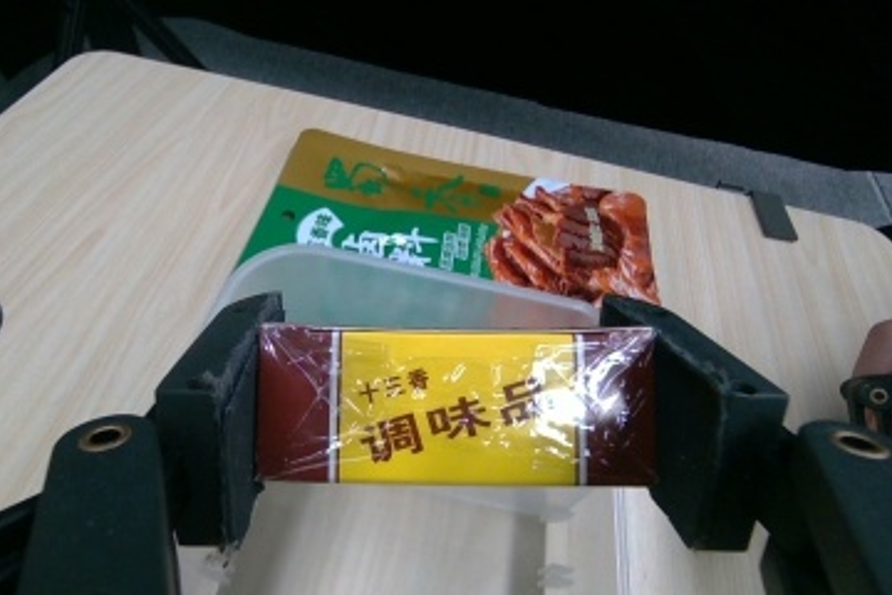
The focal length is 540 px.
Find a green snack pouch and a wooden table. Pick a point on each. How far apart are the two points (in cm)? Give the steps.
Green snack pouch: pixel (390, 211), depth: about 32.4 cm
Wooden table: pixel (105, 187), depth: about 32.4 cm
Gap in the image plane: about 17.3 cm
Depth gap = 32.4 - 32.4 = 0.0 cm
Total distance = sqrt(gap in the image plane^2 + depth gap^2) = sqrt(17.3^2 + 0.0^2) = 17.3 cm
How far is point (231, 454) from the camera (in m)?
0.07
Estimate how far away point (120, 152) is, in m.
0.34
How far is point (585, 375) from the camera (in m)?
0.08
